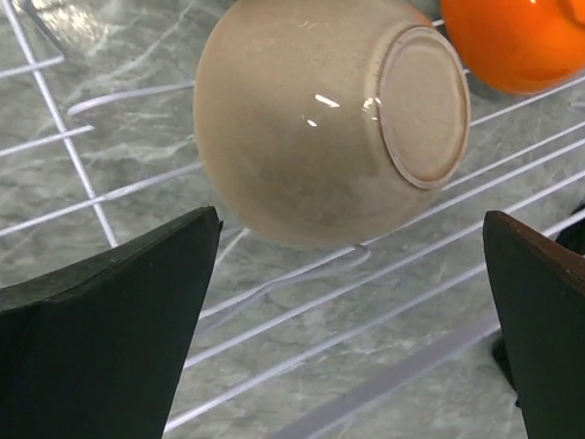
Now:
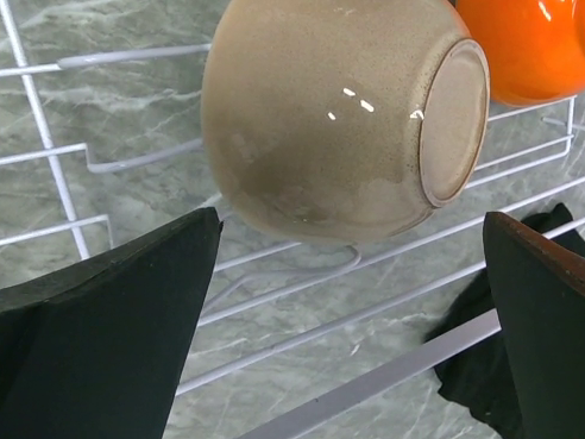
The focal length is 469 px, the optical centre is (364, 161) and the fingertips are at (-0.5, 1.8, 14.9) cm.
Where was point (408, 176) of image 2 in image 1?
[380, 161]
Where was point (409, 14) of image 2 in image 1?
[355, 14]
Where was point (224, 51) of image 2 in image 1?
[205, 82]
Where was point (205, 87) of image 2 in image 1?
[195, 115]
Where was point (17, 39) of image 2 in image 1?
[56, 112]
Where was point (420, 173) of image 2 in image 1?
[390, 155]
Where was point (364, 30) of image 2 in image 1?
[313, 36]
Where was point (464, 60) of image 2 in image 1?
[423, 47]
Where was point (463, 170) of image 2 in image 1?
[452, 152]
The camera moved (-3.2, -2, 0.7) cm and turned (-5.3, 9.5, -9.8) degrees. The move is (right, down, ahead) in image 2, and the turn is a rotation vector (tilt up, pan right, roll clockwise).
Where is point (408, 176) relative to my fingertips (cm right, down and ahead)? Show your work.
Same point in image 1: (380, 161)
Lens distortion: small
Without the rotation = (380, 161) rotated by (5.3, -9.5, 9.8) degrees = (306, 113)
Disparity in x = 306 − 408 = -102 px
Pixels from centre = 306 − 364 = -58 px
Depth = (focal length × move right − pixels from centre × move ahead) / disparity = (469 × (-3.2) − (-58) × 0.7) / (-102) = (-1500.8 − (-40.6)) / (-102) = -1460.2 / (-102) = 14.3 cm
Right of the camera = (x − centre x) × depth / focal length = (408 − 364) × 14.3 / 469 = 1.3 cm
Down from the camera = (y − centre y) × depth / focal length = (176 − 161) × 14.3 / 469 = 0.5 cm
Offset = (right, down, depth) − fingertips = (1.3, 0.5, 14.3) − (-0.5, 1.8, 14.9) = (1.8, -1.3, -0.6) cm
Would the fingertips close on that exact spot? maybe
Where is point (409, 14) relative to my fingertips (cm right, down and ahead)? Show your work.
Same point in image 1: (355, 14)
Lens distortion: small
Without the rotation = (355, 14) rotated by (5.3, -9.5, 9.8) degrees = (305, -44)
Disparity in x = 305 − 409 = -104 px
Pixels from centre = 305 − 364 = -59 px
Depth = (focal length × move right − pixels from centre × move ahead) / disparity = (469 × (-3.2) − (-59) × 0.7) / (-104) = (-1500.8 − (-41.3)) / (-104) = -1459.5 / (-104) = 14.0 cm
Right of the camera = (x − centre x) × depth / focal length = (409 − 364) × 14.0 / 469 = 1.3 cm
Down from the camera = (y − centre y) × depth / focal length = (14 − 161) × 14.0 / 469 = -4.4 cm
Offset = (right, down, depth) − fingertips = (1.3, -4.4, 14.0) − (-0.5, 1.8, 14.9) = (1.8, -6.2, -0.9) cm
Would the fingertips close on that exact spot? no
